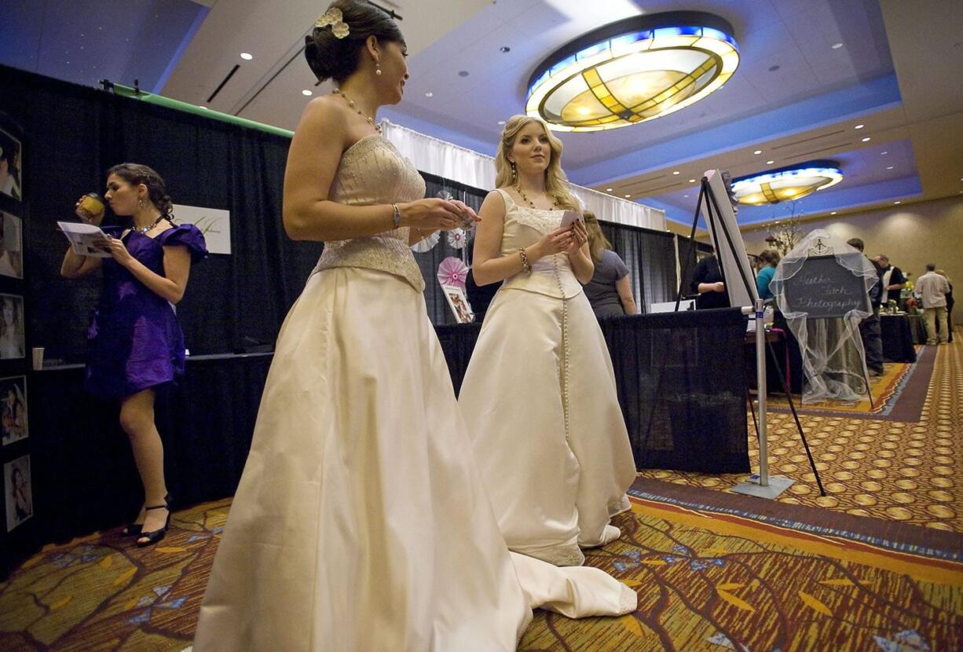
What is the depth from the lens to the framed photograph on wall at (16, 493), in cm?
208.6
